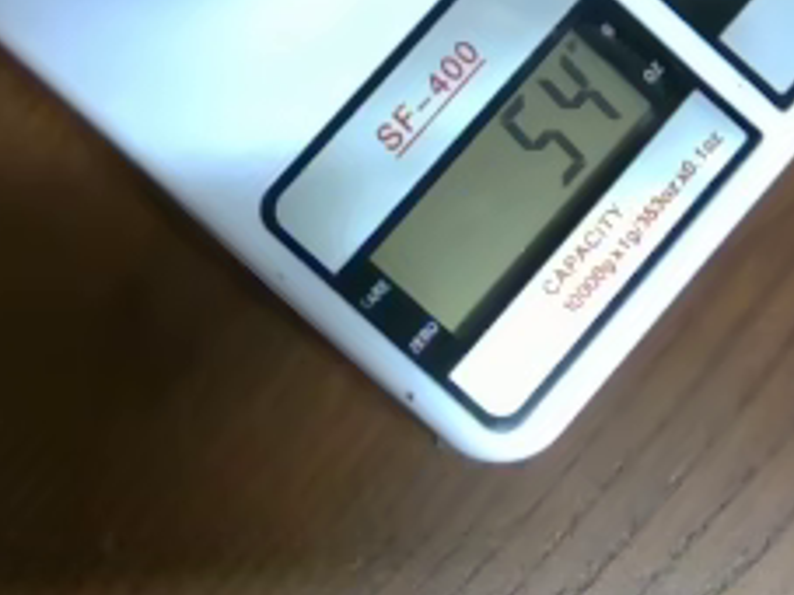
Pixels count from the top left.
Would rotating the camera to the right push the display further from the centre of view? -> No
Should the camera pan left to bring the display to the centre of the shot? -> No
